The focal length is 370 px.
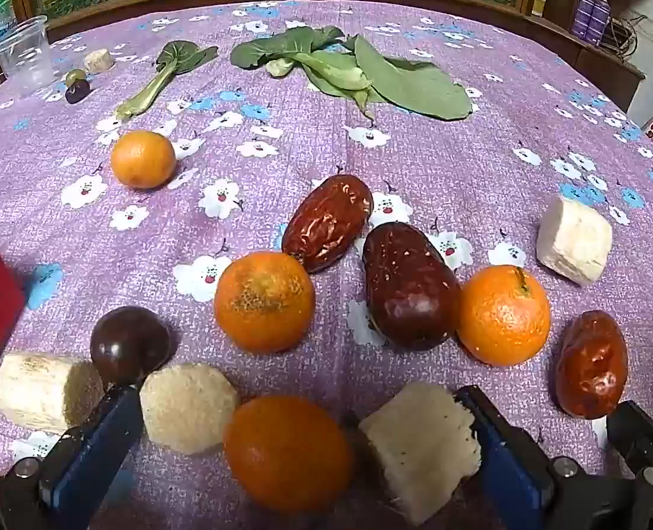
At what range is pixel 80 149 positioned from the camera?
0.643 ft

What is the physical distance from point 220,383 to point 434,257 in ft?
0.261

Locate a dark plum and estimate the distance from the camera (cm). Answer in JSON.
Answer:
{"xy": [130, 344], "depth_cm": 9.8}

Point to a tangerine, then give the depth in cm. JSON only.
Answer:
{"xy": [288, 452], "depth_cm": 7.4}

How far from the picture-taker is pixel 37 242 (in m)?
0.144

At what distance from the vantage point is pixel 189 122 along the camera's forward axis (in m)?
0.210

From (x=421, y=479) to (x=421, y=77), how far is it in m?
0.297

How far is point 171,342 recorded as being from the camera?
11.9 centimetres

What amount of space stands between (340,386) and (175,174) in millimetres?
136

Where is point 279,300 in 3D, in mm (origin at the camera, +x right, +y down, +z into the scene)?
(-14, 10, 106)

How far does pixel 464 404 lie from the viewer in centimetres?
9.5

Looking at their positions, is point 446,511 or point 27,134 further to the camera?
point 27,134

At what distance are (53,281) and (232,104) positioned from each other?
163 mm

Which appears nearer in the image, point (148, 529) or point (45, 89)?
point (148, 529)

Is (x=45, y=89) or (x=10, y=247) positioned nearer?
(x=10, y=247)

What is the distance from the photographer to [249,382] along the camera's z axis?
113 millimetres

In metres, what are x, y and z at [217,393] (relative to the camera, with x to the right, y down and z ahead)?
(-0.030, 0.036, 0.094)

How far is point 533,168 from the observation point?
0.211 meters

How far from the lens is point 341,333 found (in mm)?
127
